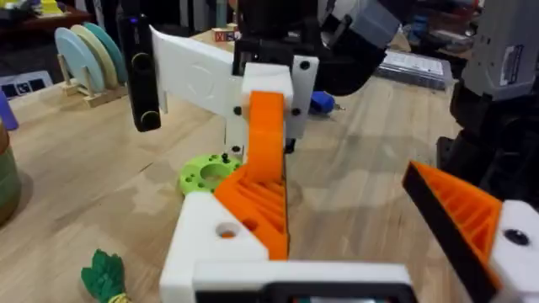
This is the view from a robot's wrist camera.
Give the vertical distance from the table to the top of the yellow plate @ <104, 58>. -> 0.121 metres
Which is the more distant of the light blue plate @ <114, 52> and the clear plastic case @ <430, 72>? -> The clear plastic case
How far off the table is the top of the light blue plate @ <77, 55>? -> 0.114 metres
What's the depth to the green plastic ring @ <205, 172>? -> 0.412 metres
